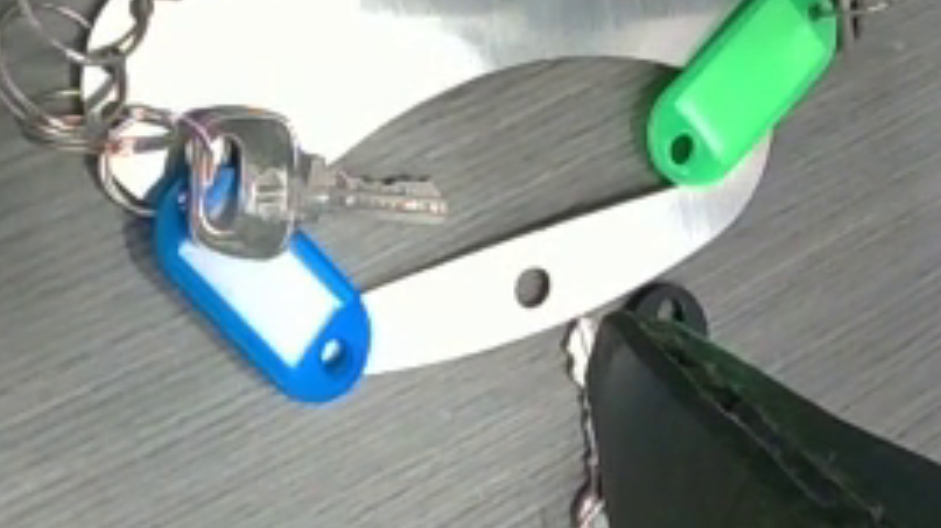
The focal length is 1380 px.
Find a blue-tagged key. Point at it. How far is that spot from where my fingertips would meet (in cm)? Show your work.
Where the fingertips would meet: at (276, 347), depth ≈ 14.9 cm
Blue-tagged key: at (292, 312), depth ≈ 22.8 cm
Forward = object depth - fingertip depth = 22.8 - 14.9 = 7.9 cm
Right of the fingertips ≈ 0.1 cm
Down from the fingertips ≈ 0.4 cm
Distance = √(forward² + right² + down²) = √(7.9² + 0.1² + 0.4²) = 7.9 cm
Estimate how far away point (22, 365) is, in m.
0.214
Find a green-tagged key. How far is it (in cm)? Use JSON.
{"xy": [767, 50], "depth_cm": 26.5}
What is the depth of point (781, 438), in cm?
10.2
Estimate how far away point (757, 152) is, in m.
0.275
